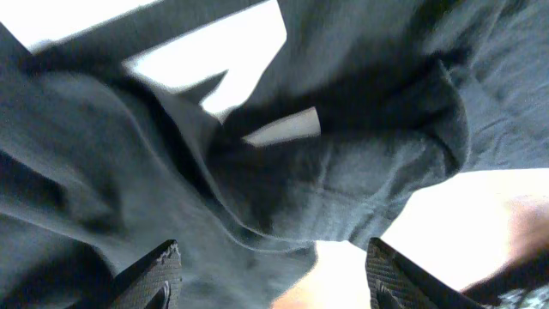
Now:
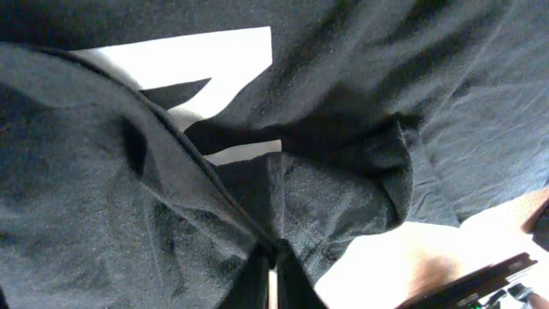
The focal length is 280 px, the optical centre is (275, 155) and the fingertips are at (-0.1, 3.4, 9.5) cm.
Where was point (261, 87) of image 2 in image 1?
[282, 62]
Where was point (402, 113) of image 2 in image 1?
[443, 50]
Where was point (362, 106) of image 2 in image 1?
[393, 53]
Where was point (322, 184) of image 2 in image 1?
[371, 152]
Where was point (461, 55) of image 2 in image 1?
out of view
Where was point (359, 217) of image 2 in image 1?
[415, 171]
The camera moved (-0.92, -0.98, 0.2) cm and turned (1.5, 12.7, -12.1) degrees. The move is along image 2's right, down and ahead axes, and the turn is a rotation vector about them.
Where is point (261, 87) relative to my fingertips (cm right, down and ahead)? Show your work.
Same point in image 1: (282, 62)
Lens distortion: small
With the camera's turn undone = (282, 62) rotated by (-1.5, -12.7, 12.1) degrees = (239, 66)
Disparity in x = 239 - 261 = -22 px
Pixels from centre = 239 - 275 = -36 px
Depth = (focal length * move right - pixels from centre * move ahead) / disparity = (280 * (-0.92) - (-36) * 0.2) / (-22) = (-257.6 - (-7.2)) / (-22) = -250.4 / (-22) = 11.4 cm
Right of the camera = (x - centre x) * depth / focal length = (261 - 275) * 11.4 / 280 = -0.6 cm
Down from the camera = (y - centre y) * depth / focal length = (87 - 155) * 11.4 / 280 = -2.8 cm
Offset = (right, down, depth) - fingertips = (-0.6, -2.8, 11.4) - (-0.1, 3.4, 9.5) = (-0.5, -6.2, 1.9) cm
Would the fingertips close on that exact spot? no
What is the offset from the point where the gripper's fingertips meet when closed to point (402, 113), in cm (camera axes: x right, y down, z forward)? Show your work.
Same point in image 1: (443, 50)
Lens distortion: small
With the camera's turn undone = (443, 50) rotated by (-1.5, -12.7, 12.1) degrees = (382, 96)
Disparity in x = 382 - 402 = -20 px
Pixels from centre = 382 - 275 = 107 px
Depth = (focal length * move right - pixels from centre * move ahead) / disparity = (280 * (-0.92) - 107 * 0.2) / (-20) = (-257.6 - 21.4) / (-20) = -279 / (-20) = 13.9 cm
Right of the camera = (x - centre x) * depth / focal length = (402 - 275) * 13.9 / 280 = 6.3 cm
Down from the camera = (y - centre y) * depth / focal length = (113 - 155) * 13.9 / 280 = -2.1 cm
Offset = (right, down, depth) - fingertips = (6.3, -2.1, 13.9) - (-0.1, 3.4, 9.5) = (6.4, -5.5, 4.4) cm
Would the fingertips close on that exact spot? no
